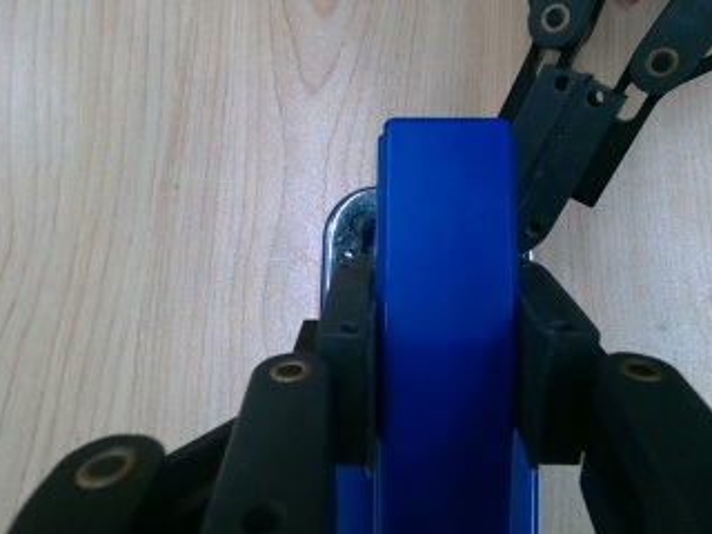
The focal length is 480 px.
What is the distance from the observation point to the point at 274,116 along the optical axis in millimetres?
151

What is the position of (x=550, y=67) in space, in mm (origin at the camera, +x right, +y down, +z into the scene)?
(35, -36, 85)

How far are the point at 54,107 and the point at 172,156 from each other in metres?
0.04

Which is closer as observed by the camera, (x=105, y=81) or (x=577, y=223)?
(x=577, y=223)

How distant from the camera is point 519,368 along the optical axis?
70mm

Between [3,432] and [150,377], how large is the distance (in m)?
0.04

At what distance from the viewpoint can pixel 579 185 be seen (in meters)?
0.10

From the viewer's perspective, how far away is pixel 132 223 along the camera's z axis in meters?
0.15

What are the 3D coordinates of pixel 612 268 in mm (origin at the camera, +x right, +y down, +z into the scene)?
(73, 0, 133)

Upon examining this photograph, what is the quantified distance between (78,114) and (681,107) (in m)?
0.19

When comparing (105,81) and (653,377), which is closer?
(653,377)

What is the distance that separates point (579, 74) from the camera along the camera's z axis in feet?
0.28

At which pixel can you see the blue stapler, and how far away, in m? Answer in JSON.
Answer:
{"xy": [448, 277], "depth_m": 0.071}

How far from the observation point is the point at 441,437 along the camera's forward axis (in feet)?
0.23

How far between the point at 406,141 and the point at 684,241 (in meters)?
0.10

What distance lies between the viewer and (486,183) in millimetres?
73

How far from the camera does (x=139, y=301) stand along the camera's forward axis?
143mm
